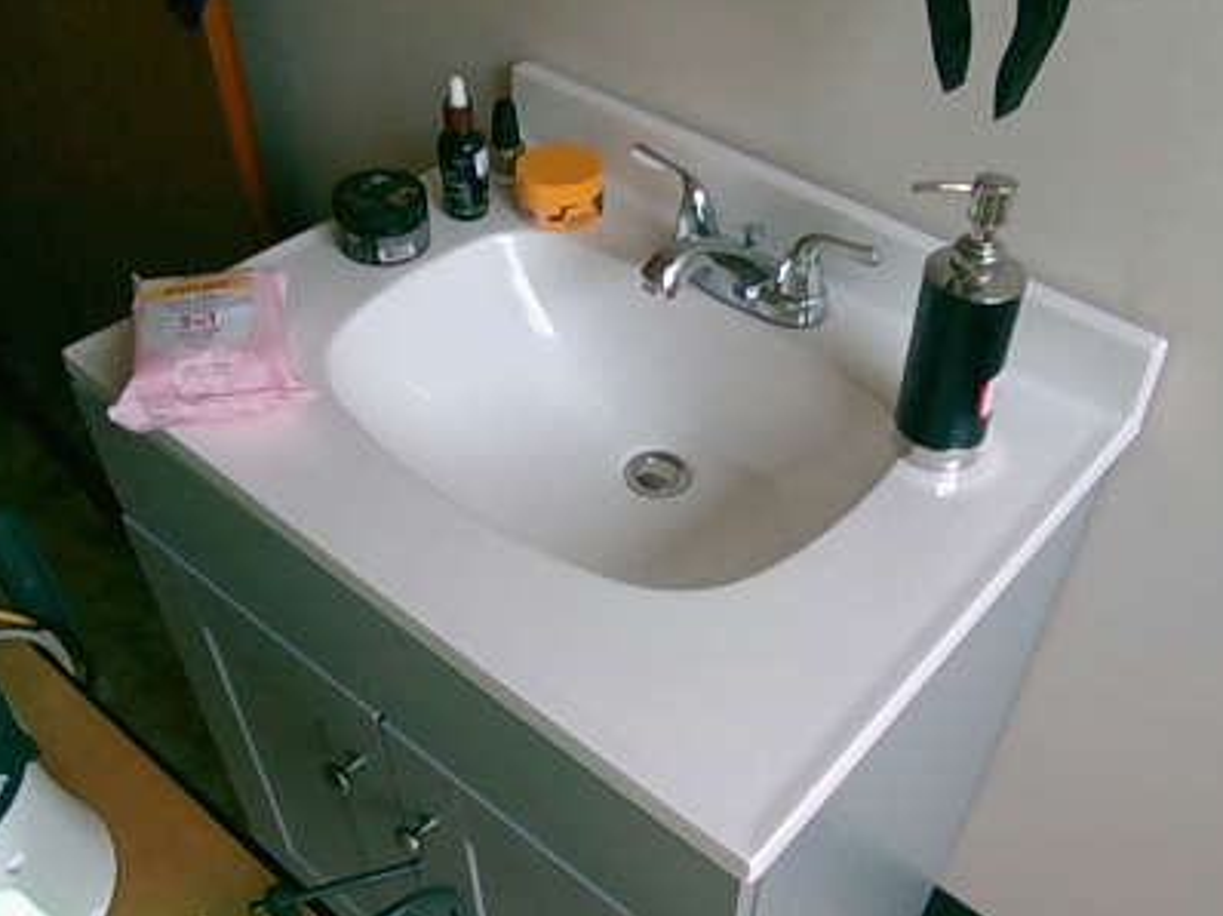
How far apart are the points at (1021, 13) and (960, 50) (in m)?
0.070
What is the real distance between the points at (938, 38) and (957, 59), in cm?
2.2
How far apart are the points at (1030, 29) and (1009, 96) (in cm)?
4.1
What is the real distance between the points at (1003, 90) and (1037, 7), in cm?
5.2
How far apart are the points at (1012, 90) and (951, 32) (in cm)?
5.5
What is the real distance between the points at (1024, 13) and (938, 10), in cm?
6.2
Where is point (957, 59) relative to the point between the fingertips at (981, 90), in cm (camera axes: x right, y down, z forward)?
-1.2, -2.0, 0.7
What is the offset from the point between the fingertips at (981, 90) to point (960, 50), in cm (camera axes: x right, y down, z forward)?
-1.1, -2.4, 0.4
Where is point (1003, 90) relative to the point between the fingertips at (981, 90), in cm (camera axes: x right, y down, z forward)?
0.4, 1.0, -2.9
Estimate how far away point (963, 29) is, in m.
0.673
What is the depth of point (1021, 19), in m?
0.617
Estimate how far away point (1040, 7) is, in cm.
60.4
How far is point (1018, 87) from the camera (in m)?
0.643
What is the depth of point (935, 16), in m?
0.664
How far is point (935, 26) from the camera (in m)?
0.668
